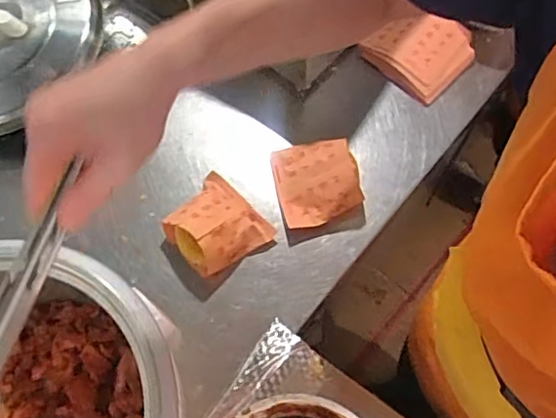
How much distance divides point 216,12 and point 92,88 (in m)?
0.107

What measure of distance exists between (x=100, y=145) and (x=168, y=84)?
0.061 metres

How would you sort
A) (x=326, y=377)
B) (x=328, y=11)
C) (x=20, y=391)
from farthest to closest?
(x=326, y=377) → (x=20, y=391) → (x=328, y=11)

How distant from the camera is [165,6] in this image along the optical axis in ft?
3.073

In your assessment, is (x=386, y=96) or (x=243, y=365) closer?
(x=243, y=365)

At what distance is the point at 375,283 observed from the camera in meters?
1.516

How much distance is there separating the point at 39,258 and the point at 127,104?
12.5 centimetres

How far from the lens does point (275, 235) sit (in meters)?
0.789

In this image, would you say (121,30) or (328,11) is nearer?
(328,11)

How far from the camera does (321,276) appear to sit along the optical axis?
76.8cm

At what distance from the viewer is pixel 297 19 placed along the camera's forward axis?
44.3cm

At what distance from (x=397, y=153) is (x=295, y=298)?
26.9 centimetres

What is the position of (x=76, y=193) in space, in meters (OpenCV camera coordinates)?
(-0.137, -0.010, 0.382)

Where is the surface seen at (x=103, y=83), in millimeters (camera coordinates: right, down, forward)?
(-115, -83, 372)

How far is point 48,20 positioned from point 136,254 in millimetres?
389

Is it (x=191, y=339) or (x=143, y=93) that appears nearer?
(x=143, y=93)

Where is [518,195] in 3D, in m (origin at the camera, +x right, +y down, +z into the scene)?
(0.143, -0.008, 0.334)

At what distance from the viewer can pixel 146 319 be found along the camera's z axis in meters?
0.523

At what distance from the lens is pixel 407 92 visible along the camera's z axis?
87.8cm

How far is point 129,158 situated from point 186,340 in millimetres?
398

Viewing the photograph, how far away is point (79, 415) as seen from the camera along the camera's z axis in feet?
1.933

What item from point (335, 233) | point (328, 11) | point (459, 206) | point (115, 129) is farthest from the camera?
point (459, 206)

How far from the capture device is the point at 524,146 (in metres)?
0.337
